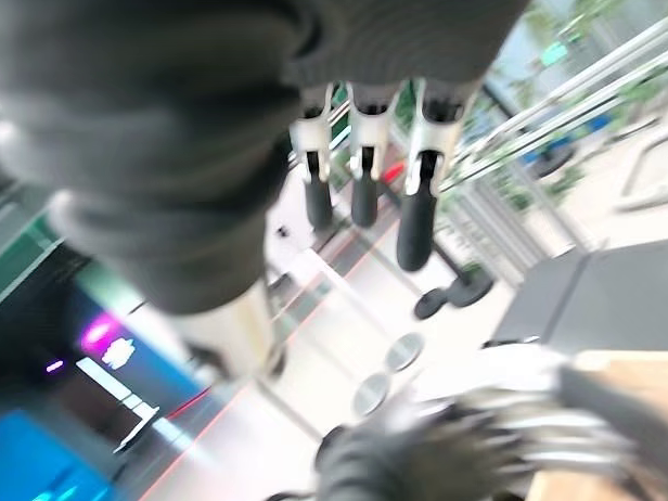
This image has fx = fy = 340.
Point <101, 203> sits 6 centimeters from the camera.
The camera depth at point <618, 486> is 14 centimeters.
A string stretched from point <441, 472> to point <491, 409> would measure 3 centimeters.
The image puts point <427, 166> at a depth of 13 centimeters.
